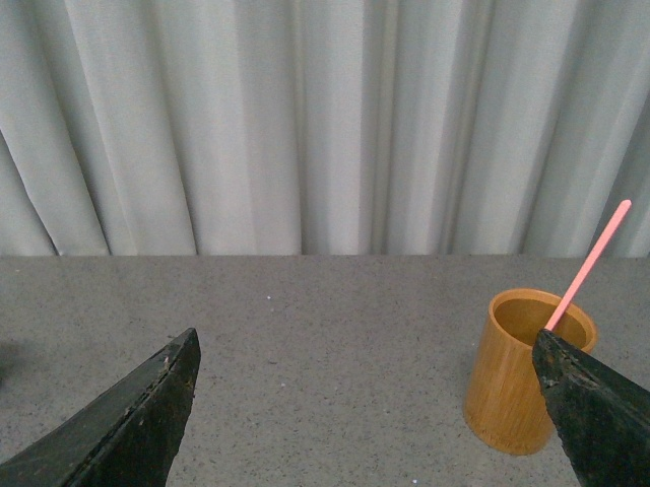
How far are you from the orange wooden holder @ (525,374)? Measure from the fingertips.
1: 27.2 cm 2: 38.4 cm 3: 54.2 cm 4: 19.2 cm
-> 1
